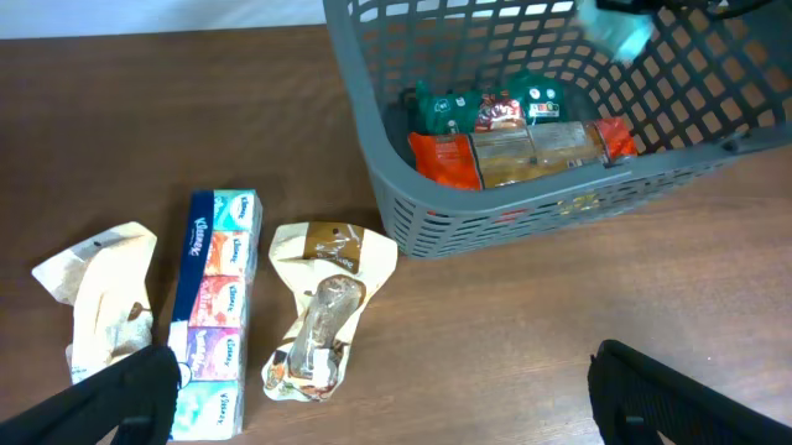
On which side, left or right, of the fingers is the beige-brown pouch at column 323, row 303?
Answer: left
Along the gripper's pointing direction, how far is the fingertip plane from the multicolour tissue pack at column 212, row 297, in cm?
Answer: 27.7
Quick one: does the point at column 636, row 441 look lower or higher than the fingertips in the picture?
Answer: lower
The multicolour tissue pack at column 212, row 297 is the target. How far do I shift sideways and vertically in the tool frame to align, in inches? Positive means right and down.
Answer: (-7.7, 7.3)
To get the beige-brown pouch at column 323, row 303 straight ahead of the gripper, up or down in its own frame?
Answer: down
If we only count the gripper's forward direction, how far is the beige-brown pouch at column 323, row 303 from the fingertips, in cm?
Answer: 29.2
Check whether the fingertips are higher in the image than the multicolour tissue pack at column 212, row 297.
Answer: no
